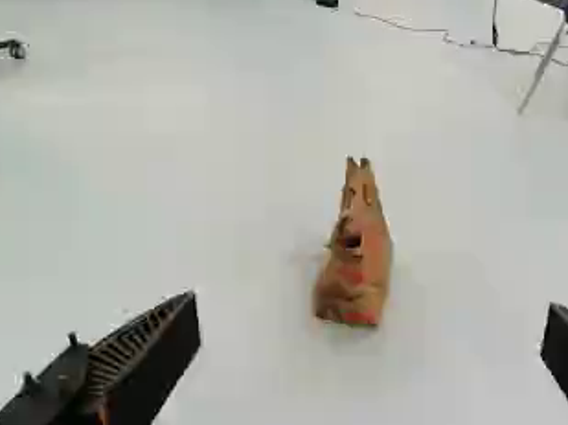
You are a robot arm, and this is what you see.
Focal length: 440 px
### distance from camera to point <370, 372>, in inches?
42.0 in.

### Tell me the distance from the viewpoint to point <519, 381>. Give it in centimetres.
98.3 cm.

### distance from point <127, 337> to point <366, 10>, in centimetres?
353.8 cm.

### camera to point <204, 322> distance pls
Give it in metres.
1.256 m.

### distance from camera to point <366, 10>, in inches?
127.8 in.

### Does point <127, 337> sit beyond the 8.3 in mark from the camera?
No.

